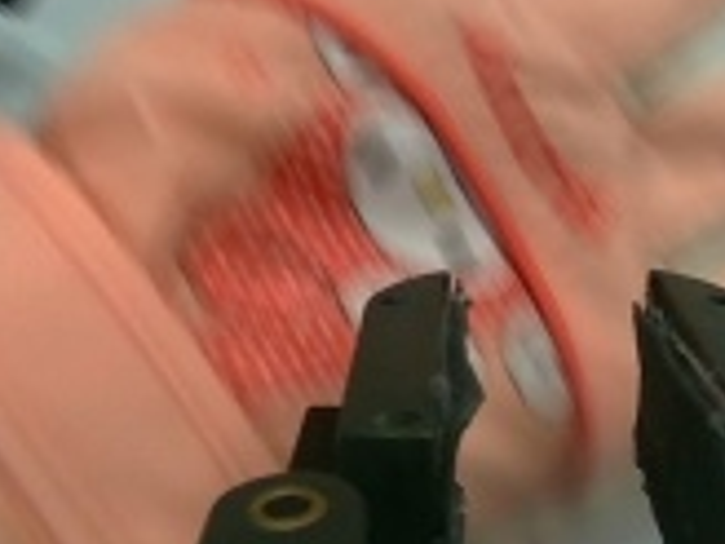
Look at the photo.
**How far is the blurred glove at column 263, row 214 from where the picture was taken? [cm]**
about 16 centimetres

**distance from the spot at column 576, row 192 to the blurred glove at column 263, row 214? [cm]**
about 5 centimetres

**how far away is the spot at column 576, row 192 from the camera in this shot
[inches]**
about 6 inches

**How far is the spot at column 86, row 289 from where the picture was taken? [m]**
about 0.14 metres

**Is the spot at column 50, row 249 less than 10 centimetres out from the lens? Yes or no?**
no

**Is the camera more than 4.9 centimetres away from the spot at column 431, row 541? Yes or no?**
yes

